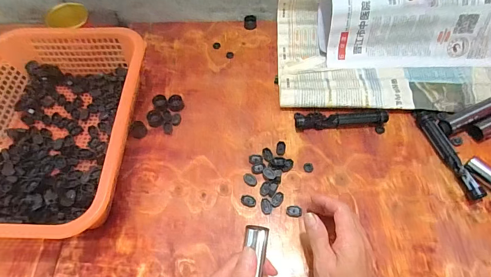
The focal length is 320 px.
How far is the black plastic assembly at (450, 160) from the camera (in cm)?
47.2
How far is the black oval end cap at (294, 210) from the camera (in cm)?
44.6
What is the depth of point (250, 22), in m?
0.626
